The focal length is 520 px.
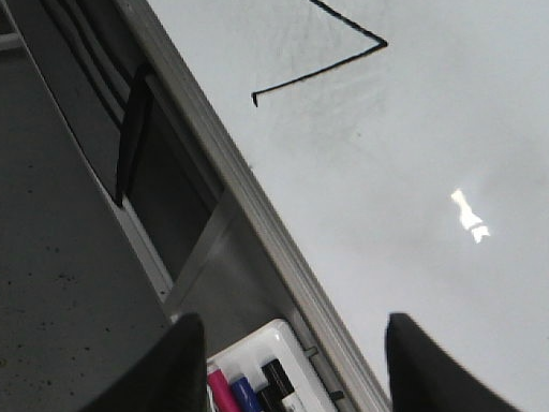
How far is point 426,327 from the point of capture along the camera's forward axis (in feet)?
0.941

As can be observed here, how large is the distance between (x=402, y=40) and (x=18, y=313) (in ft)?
3.288

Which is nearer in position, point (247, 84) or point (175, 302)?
point (247, 84)

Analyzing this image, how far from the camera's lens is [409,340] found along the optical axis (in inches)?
3.85

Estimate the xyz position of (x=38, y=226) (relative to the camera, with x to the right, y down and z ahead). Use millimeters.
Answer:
(-500, 44, 1154)

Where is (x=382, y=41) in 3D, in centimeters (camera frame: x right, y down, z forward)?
(6.2, -9.4, 29.9)

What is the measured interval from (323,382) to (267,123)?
9.06 inches

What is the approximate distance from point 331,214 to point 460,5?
0.134 meters

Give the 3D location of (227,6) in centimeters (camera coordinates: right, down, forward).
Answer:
(-3.0, -12.8, 34.4)

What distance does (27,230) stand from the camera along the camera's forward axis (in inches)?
45.06

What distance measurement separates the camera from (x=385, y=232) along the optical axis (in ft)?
0.974

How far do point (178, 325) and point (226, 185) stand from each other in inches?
9.65

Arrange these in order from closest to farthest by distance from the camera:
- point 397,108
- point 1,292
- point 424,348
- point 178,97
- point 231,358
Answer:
point 424,348 → point 397,108 → point 178,97 → point 231,358 → point 1,292

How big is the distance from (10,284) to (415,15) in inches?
40.48

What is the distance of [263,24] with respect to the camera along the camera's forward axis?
0.333 metres

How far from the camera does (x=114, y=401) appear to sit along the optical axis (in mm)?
80

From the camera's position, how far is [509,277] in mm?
267

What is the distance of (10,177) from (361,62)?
108.1 centimetres

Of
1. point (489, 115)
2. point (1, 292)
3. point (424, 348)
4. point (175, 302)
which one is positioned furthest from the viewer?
point (1, 292)

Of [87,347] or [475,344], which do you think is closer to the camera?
[475,344]

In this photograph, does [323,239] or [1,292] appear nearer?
[323,239]

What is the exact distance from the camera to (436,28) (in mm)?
284

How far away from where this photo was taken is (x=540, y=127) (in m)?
0.260
